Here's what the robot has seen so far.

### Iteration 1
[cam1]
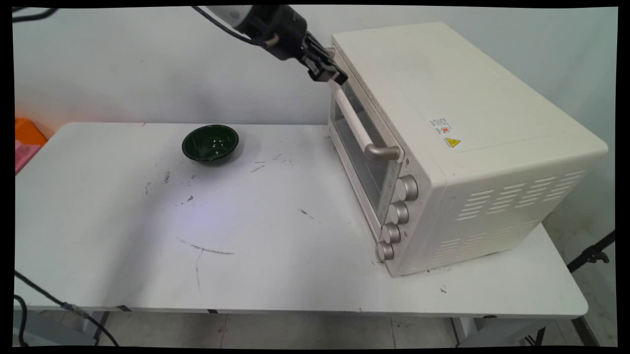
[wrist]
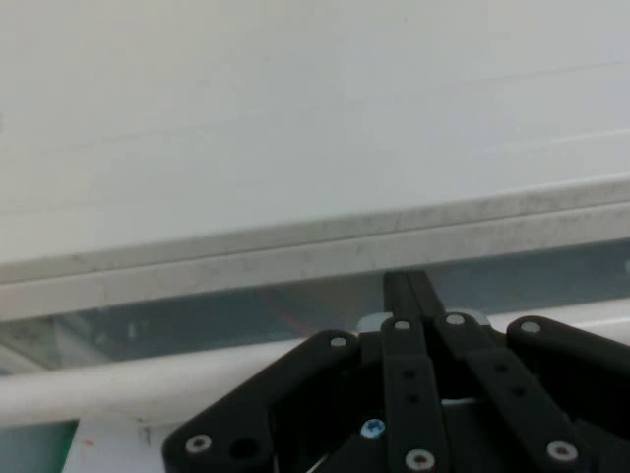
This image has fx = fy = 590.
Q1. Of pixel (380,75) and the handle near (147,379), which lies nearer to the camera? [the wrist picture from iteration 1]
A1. The closer one is the handle near (147,379).

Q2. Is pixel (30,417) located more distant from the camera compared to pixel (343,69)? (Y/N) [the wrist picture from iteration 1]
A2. N


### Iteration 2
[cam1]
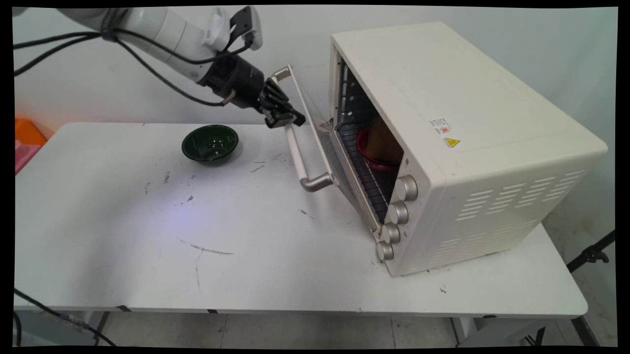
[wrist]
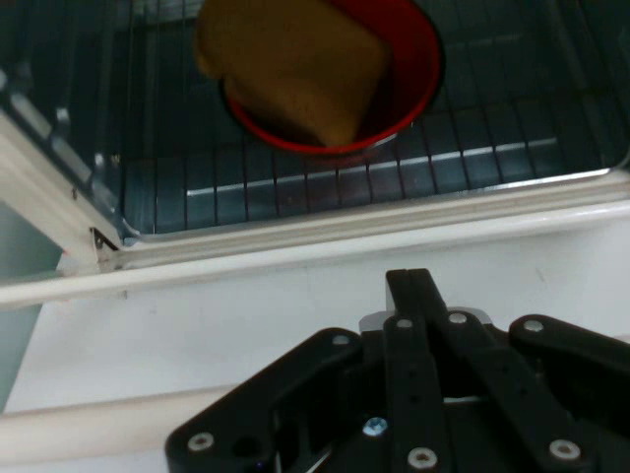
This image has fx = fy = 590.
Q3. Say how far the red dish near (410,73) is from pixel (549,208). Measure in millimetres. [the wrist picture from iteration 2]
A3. Somewhere around 139 mm.


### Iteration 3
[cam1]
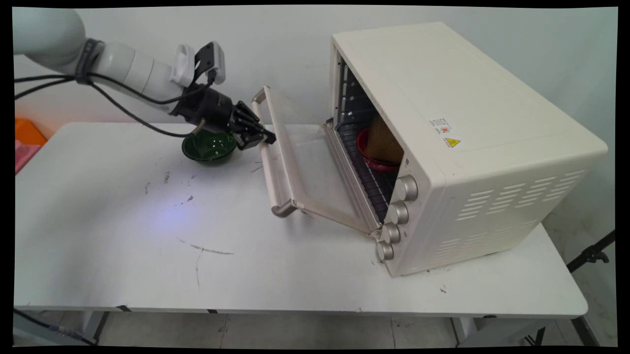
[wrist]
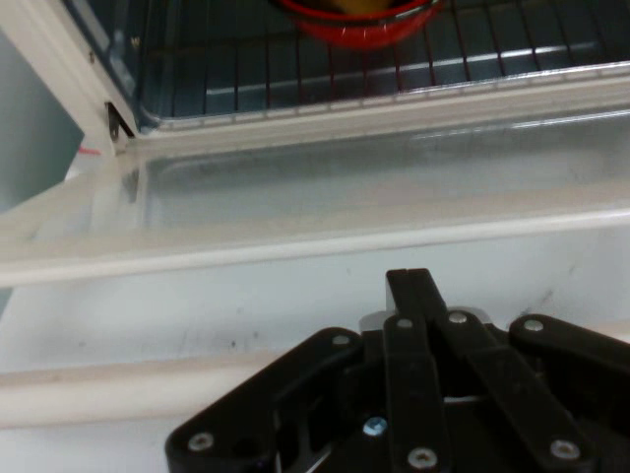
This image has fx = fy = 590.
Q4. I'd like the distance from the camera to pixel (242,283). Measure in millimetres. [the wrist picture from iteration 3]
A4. The depth is 405 mm.

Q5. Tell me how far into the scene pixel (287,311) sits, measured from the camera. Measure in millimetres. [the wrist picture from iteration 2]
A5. Roughly 451 mm from the viewpoint.

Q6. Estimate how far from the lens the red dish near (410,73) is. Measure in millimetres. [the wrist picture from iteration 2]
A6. 439 mm.

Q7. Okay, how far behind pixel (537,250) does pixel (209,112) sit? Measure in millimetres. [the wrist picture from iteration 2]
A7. Estimated 70 mm.

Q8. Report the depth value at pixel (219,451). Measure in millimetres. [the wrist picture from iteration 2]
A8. I'd say 104 mm.

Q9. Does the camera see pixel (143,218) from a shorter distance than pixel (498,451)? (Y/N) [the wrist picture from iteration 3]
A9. N

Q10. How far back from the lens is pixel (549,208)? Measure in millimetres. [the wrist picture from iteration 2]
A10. The camera is 423 mm from pixel (549,208).

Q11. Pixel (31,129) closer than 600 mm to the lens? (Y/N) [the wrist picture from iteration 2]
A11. Y

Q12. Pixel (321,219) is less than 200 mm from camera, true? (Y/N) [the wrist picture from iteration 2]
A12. N

